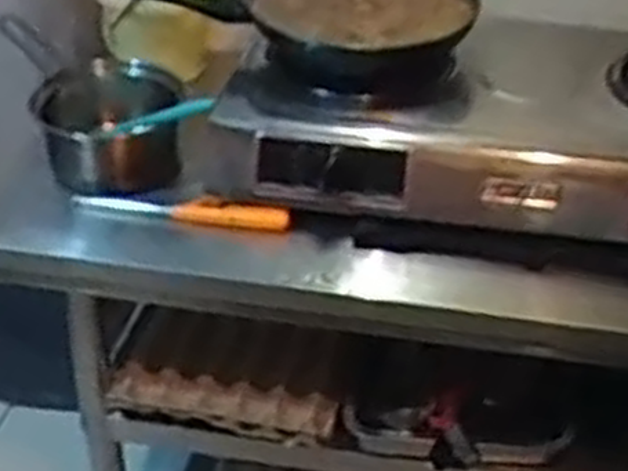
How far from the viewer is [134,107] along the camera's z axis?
54.00 inches

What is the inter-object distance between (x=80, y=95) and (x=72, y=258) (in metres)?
0.262

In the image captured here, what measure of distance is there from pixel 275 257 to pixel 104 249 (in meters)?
0.191

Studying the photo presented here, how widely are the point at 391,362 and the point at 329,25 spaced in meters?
0.463

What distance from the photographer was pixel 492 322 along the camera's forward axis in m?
1.126

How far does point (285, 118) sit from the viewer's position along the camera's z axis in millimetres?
1209

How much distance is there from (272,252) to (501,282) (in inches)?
9.59

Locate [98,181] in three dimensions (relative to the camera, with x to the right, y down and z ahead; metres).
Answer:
(-0.239, -0.060, 1.255)

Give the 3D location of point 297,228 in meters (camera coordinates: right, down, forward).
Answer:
(-0.018, -0.007, 1.197)

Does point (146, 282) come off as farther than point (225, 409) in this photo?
No

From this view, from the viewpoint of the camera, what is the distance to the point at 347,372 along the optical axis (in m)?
1.498

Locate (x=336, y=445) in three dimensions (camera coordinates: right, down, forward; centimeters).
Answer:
(2.7, 25.4, 133.8)

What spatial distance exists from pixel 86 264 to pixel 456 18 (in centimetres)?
49.1

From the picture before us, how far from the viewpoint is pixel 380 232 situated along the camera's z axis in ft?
3.859

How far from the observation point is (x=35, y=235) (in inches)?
48.56

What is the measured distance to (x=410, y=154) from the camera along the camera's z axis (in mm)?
1201

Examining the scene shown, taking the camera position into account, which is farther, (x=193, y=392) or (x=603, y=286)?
(x=193, y=392)

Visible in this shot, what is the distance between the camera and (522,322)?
111.9 centimetres

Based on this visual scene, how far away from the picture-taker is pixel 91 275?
3.944ft

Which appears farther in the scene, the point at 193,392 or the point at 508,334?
the point at 193,392

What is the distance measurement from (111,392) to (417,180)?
18.38 inches
